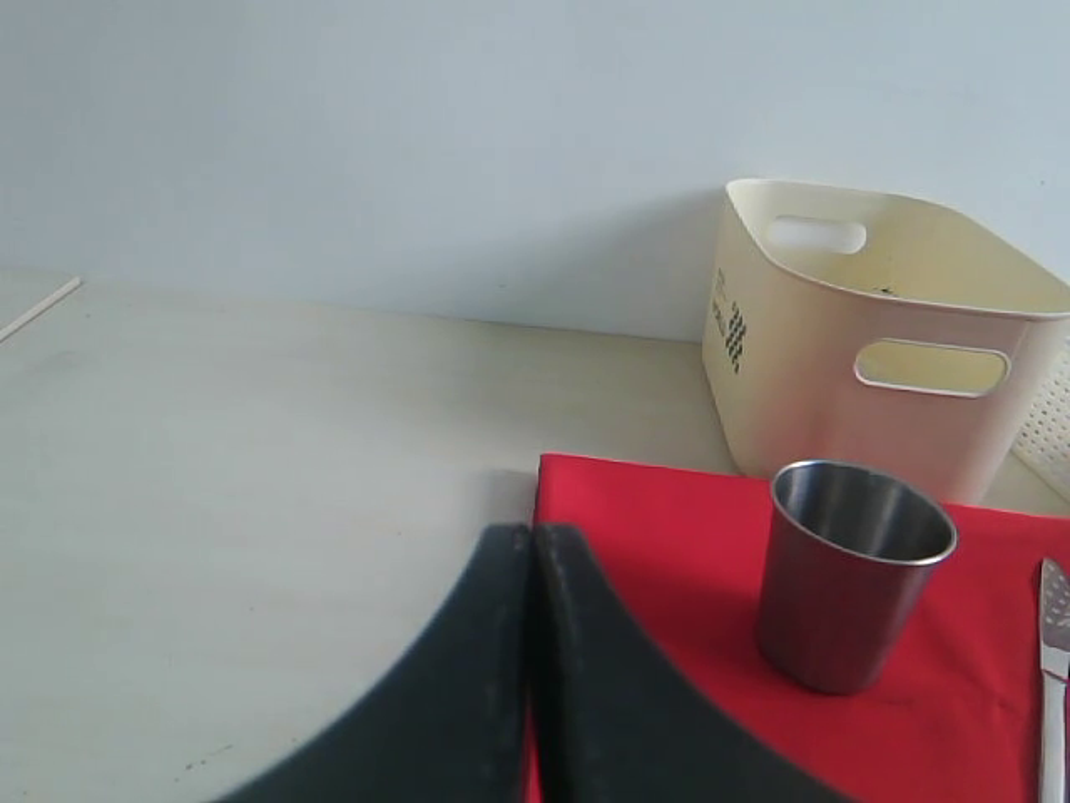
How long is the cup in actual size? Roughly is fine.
10 centimeters
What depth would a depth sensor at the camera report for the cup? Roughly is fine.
33 centimeters
